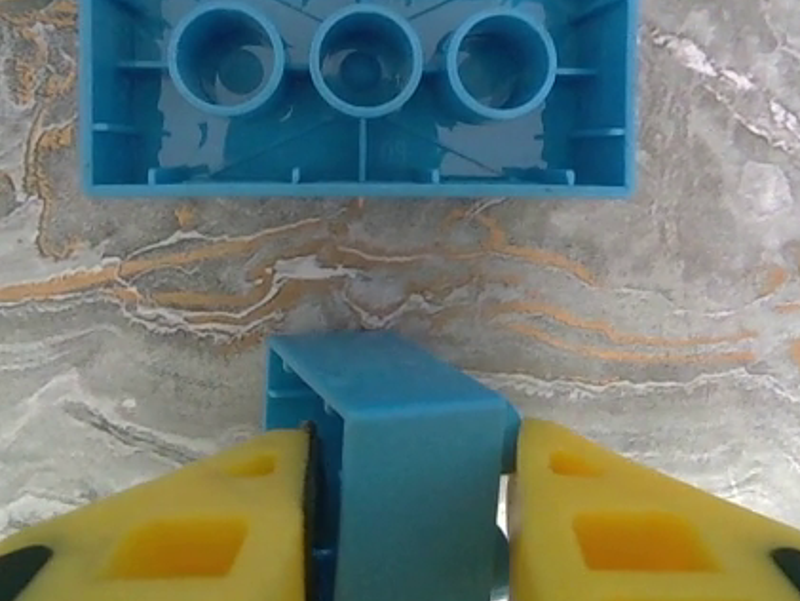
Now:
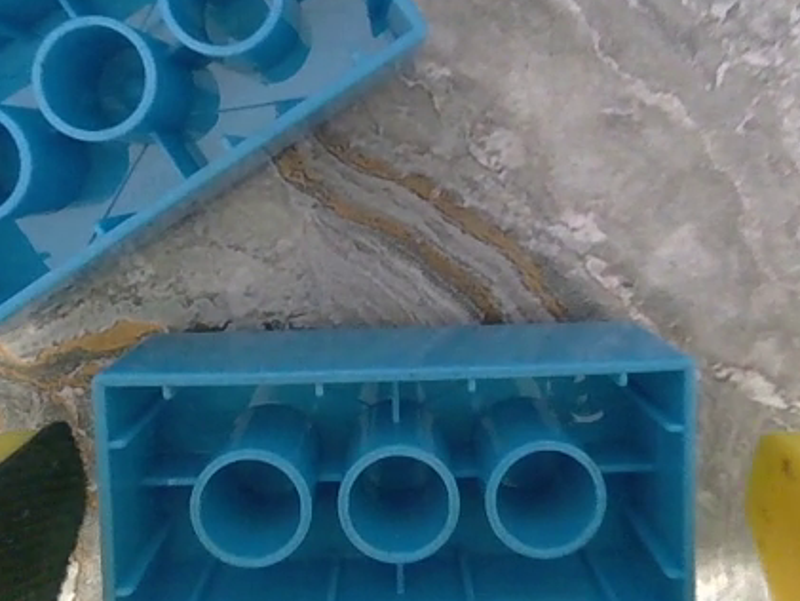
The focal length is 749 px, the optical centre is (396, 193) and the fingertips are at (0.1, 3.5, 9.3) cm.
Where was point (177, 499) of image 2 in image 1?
[148, 84]
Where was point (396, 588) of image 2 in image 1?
[358, 141]
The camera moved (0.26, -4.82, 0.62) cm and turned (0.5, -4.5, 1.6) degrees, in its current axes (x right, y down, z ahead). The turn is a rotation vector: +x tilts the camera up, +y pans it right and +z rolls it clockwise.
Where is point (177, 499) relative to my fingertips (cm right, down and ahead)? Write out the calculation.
Same point in image 1: (148, 84)
Lens distortion: small
Without the rotation = (148, 84) rotated by (-0.5, 4.5, -1.6) degrees = (209, 99)
Disparity in y = 99 − 499 = -400 px
Pixels from centre = 99 − 193 = -94 px
Depth = (focal length × move down − pixels from centre × move ahead) / disparity = (749 × (-4.82) − (-94) × 0.62) / (-400) = (-3610.18 − (-58.28)) / (-400) = -3551.9 / (-400) = 8.9 cm
Right of the camera = (x − centre x) × depth / focal length = (177 − 396) × 8.9 / 749 = -2.6 cm
Down from the camera = (y − centre y) × depth / focal length = (499 − 193) × 8.9 / 749 = 3.6 cm
Offset = (right, down, depth) − fingertips = (-2.6, 3.6, 8.9) − (0.1, 3.5, 9.3) = (-2.7, 0.1, -0.4) cm
Between the fingers? maybe
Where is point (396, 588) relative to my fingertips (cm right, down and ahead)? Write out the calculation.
Same point in image 1: (358, 141)
Lens distortion: small
Without the rotation = (358, 141) rotated by (-0.5, 4.5, -1.6) degrees = (416, 148)
Disparity in y = 148 − 588 = -440 px
Pixels from centre = 148 − 193 = -45 px
Depth = (focal length × move down − pixels from centre × move ahead) / disparity = (749 × (-4.82) − (-45) × 0.62) / (-440) = (-3610.18 − (-27.9)) / (-440) = -3582.28 / (-440) = 8.1 cm
Right of the camera = (x − centre x) × depth / focal length = (396 − 396) × 8.1 / 749 = 0.0 cm
Down from the camera = (y − centre y) × depth / focal length = (588 − 193) × 8.1 / 749 = 4.3 cm
Offset = (right, down, depth) − fingertips = (0.0, 4.3, 8.1) − (0.1, 3.5, 9.3) = (-0.1, 0.8, -1.2) cm
Between the fingers? yes
